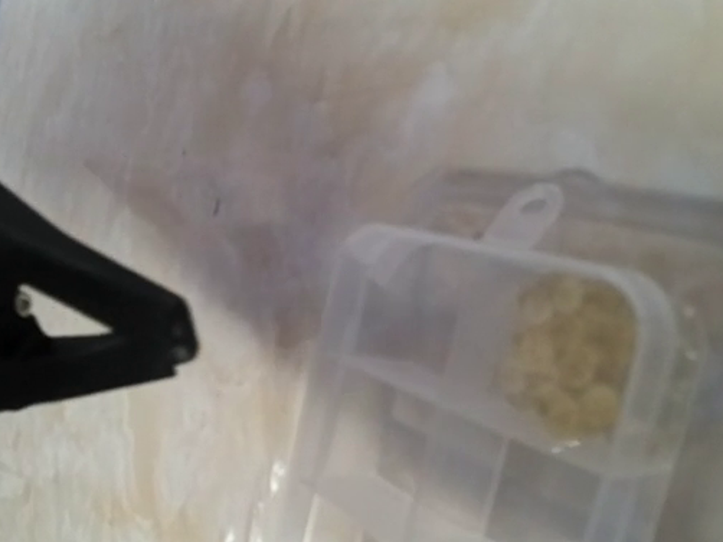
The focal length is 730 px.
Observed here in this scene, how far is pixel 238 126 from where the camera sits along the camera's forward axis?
221 millimetres

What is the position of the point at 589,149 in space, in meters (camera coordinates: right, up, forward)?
(0.039, 0.021, 0.123)

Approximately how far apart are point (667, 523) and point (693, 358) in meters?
0.025

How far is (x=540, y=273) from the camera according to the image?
12.8 centimetres

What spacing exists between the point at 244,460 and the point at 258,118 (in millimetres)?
97

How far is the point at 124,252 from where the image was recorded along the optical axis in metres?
0.277

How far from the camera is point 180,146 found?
25.2 centimetres

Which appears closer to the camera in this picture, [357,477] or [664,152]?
[664,152]

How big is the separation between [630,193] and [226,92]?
0.492 feet

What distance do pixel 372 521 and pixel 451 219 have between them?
0.065 m

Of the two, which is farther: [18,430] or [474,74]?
[18,430]

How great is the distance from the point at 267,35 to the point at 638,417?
0.159 meters

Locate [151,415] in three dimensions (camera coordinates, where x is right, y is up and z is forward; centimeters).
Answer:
(-7.0, -4.8, 23.8)

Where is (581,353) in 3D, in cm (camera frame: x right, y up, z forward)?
(3.6, -1.4, 11.9)

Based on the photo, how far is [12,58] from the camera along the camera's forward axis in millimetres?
531

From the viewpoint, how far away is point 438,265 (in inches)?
5.79

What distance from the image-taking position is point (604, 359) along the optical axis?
0.377ft

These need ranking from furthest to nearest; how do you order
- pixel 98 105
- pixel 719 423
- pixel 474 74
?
pixel 98 105
pixel 474 74
pixel 719 423

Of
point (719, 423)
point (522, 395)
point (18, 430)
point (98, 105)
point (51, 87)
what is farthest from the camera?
point (51, 87)

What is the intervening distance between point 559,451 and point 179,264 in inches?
6.07

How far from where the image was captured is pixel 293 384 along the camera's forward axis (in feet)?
0.587

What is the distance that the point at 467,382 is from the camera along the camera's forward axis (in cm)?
13.6

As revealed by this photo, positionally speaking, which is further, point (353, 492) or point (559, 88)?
point (353, 492)
